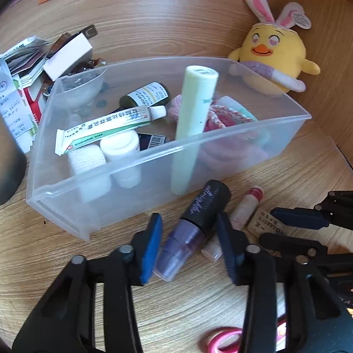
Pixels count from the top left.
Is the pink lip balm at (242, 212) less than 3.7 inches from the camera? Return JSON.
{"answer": false}
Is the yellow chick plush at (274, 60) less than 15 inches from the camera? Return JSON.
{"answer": true}
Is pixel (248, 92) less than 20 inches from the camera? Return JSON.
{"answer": true}
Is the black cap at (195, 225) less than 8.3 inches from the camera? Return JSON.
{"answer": true}
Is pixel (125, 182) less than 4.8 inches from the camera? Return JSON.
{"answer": true}
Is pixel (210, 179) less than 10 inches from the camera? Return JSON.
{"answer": true}
